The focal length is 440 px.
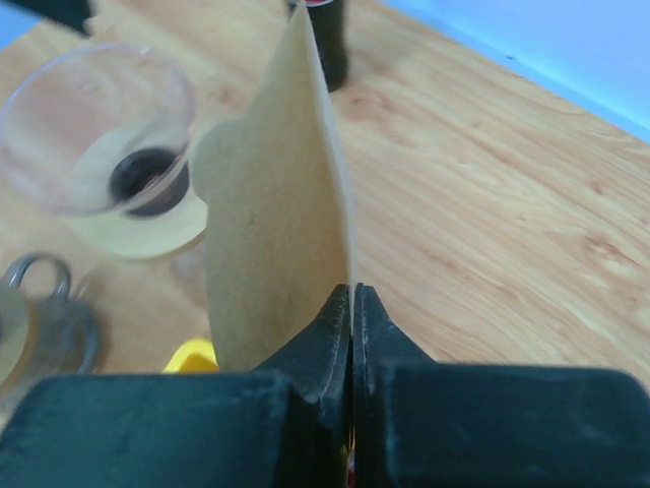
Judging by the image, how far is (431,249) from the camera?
44.2cm

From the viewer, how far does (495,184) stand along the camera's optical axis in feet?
1.522

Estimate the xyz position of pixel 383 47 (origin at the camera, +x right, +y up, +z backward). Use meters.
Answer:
(0.075, 0.250, -0.547)

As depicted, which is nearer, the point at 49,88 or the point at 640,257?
the point at 49,88

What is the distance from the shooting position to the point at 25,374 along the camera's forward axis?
352mm

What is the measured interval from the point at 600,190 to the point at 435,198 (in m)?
0.181

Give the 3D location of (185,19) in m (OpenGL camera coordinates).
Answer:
(-0.185, 0.298, -0.587)

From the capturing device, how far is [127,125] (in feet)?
1.093

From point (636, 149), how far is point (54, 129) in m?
0.557

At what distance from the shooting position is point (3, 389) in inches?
12.67

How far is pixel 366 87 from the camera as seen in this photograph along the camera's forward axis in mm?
524

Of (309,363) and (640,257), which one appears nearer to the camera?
(309,363)

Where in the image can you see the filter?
(272, 214)

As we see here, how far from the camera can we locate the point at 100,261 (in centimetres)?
46.5

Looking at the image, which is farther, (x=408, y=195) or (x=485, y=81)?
(x=485, y=81)

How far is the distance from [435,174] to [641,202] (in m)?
0.222

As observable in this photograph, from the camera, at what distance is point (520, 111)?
0.497 metres

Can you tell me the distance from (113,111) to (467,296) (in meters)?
0.341
